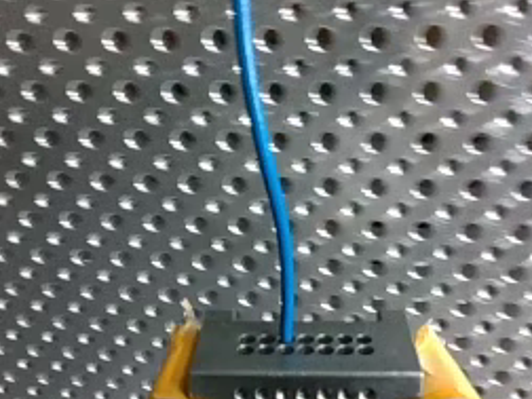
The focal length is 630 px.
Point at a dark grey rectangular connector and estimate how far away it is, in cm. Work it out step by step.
Location: (347, 370)
Edges: (192, 364), (418, 361)
Size in the image = sqrt((418 - 192)^2 + (364 - 361)^2) = 226 px
Real size: about 4.3 cm
Depth = focal length * real size / size in the image = 630 * 4.3 / 226 = 12.0 cm
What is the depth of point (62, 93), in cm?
26.2
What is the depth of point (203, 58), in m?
0.247
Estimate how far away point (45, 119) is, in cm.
26.9
